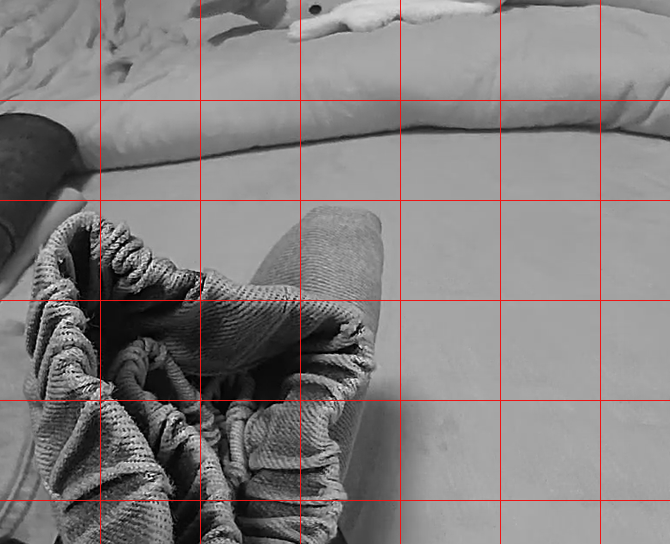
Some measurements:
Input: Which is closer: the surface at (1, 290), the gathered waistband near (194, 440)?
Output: the gathered waistband near (194, 440)
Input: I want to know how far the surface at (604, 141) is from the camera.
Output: around 0.417 m
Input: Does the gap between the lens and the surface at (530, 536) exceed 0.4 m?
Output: no
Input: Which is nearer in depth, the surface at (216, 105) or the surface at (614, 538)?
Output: the surface at (614, 538)
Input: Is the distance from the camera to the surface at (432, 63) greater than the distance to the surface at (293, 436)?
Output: yes
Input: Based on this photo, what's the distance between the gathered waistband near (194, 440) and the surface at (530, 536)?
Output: around 0.163 m
